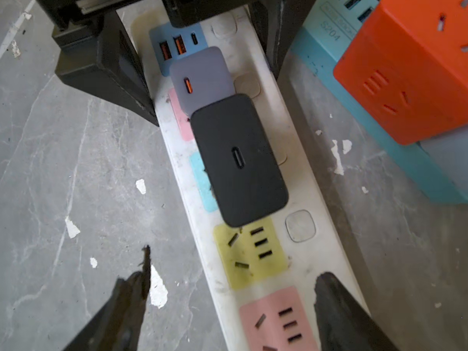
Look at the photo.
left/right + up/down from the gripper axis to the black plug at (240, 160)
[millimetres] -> right by 5 millimetres, up by 33 millimetres
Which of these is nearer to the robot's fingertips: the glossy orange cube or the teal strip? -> the glossy orange cube
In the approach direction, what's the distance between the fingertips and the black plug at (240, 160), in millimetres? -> approx. 29 millimetres
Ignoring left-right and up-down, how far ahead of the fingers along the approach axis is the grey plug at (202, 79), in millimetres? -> approx. 65 millimetres
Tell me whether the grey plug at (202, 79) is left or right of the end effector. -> left
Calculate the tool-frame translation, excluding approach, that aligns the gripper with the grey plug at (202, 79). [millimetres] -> left by 13 millimetres, up by 54 millimetres
